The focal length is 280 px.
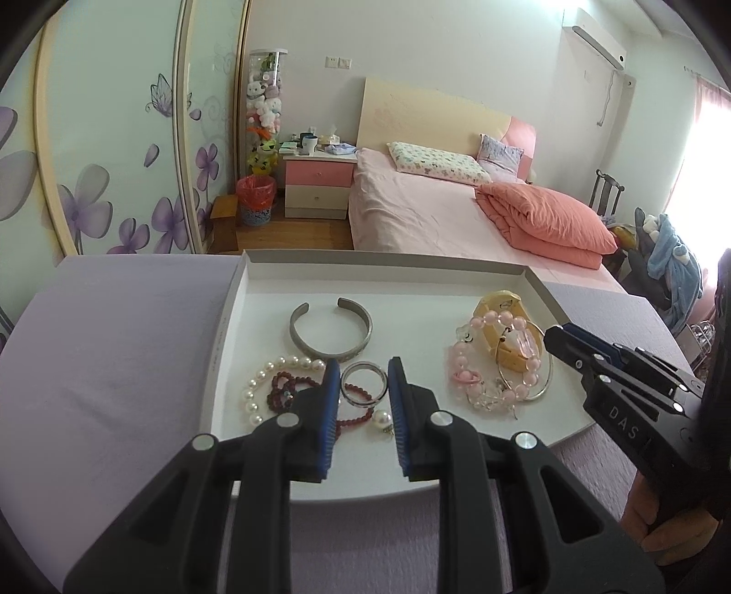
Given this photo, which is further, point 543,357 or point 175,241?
point 175,241

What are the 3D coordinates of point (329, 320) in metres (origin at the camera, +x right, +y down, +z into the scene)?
(-0.030, 0.019, 0.237)

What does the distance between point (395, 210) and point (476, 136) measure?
1.313 m

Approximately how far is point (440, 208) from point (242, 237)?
116.3 centimetres

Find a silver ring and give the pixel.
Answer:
(364, 383)

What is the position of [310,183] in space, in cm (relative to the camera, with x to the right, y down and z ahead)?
(-34.9, -74.3, 168.8)

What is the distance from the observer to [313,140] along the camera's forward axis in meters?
1.595

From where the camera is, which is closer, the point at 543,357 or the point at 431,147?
the point at 543,357

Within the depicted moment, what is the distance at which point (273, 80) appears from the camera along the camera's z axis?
4.282 feet

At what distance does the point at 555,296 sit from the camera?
0.336 m

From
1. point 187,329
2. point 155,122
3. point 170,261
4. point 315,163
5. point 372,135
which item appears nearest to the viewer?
point 187,329

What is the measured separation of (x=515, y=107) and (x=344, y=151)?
150.5 centimetres

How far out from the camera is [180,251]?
1.168 meters

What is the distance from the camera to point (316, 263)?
26.3cm

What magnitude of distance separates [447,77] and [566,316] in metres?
2.115

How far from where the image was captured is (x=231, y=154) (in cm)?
165.4

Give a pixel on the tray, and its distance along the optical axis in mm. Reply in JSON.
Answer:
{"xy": [384, 267], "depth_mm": 279}

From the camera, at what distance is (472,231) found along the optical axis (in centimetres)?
113.7

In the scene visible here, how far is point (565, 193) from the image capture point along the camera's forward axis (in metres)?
2.213
